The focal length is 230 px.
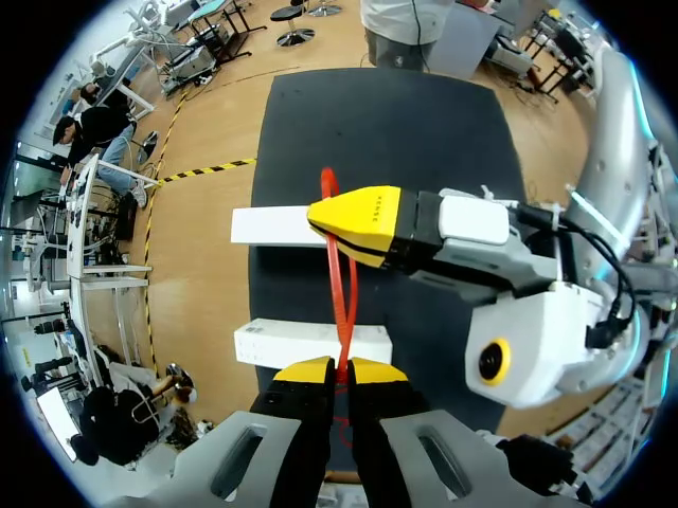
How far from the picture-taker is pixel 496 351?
0.10 m

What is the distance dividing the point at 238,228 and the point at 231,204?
1.11m

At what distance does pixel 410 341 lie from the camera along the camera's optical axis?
44.8 cm

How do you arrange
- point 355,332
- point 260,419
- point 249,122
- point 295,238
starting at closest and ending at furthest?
point 260,419, point 295,238, point 355,332, point 249,122

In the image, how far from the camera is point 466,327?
0.44 m

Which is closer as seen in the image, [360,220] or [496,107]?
[360,220]

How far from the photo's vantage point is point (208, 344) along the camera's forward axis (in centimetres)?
128.8

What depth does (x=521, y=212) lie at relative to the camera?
4.44 inches

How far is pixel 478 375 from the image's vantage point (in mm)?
107

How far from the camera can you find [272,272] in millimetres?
468

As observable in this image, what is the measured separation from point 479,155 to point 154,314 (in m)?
2.24

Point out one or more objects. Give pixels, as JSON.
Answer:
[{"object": "red tape strip", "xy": [338, 289]}]

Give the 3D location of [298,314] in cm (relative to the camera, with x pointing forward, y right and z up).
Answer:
(46.4, -9.8, -11.4)

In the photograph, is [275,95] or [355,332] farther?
[275,95]

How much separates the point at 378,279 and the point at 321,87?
52.5 cm

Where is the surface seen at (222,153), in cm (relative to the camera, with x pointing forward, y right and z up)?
(129.7, -86.3, 76.9)

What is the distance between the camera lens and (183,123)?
1.34 metres

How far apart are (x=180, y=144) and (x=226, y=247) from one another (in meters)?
1.12
